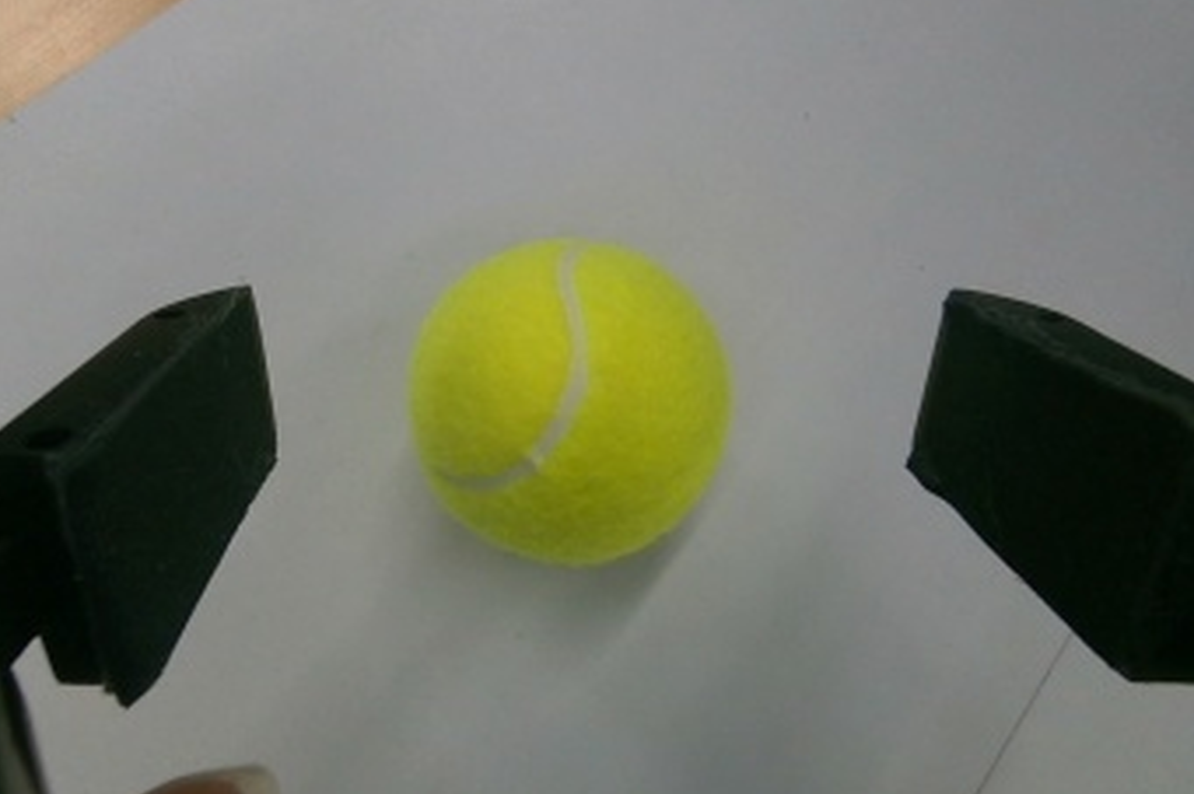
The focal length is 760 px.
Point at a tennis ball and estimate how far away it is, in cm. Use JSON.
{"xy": [568, 365], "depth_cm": 12.8}
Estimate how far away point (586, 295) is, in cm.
13.4
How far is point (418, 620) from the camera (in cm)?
17.1
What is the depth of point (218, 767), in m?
0.158
